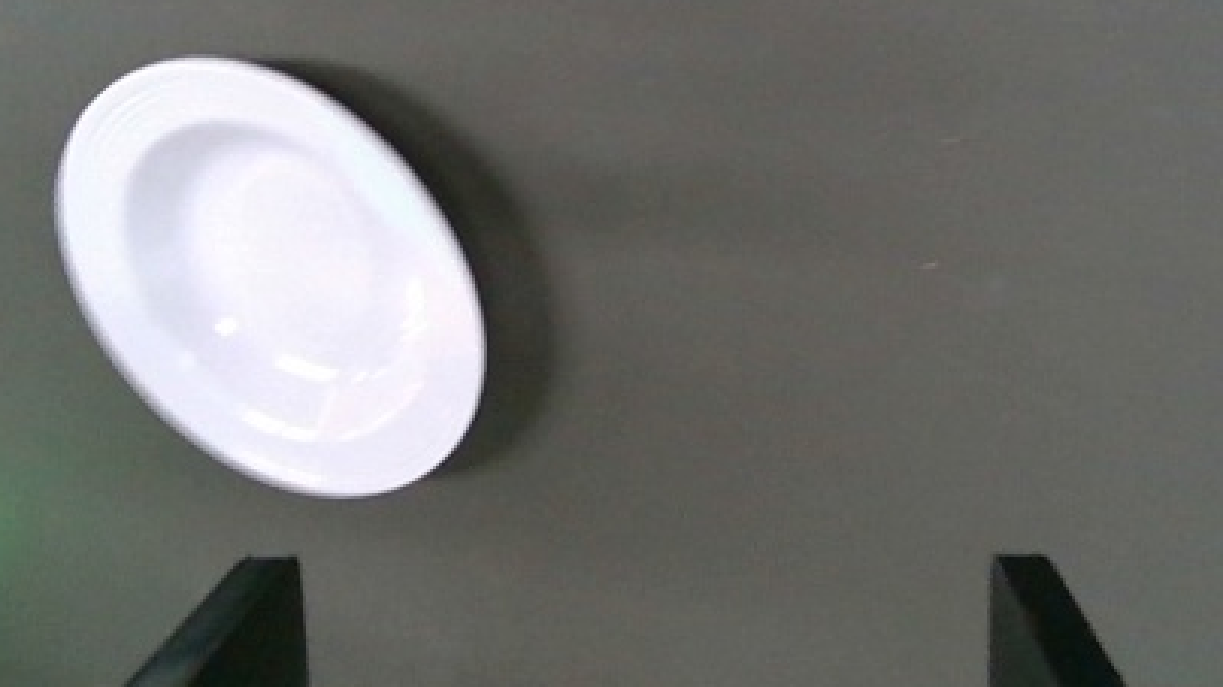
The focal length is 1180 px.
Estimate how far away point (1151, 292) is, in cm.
42.8
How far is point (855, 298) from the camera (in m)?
0.467
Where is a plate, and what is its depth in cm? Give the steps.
Location: (264, 267)
Opposite edges: (93, 99), (447, 452)
Span in pixels = √((447 - 93)² + (452 - 99)²) = 500 px
Actual span ≈ 21.8 cm
Depth = focal length · actual span / span in pixels = 1180 · 21.8 / 500 = 51.4 cm
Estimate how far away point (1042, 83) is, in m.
0.410
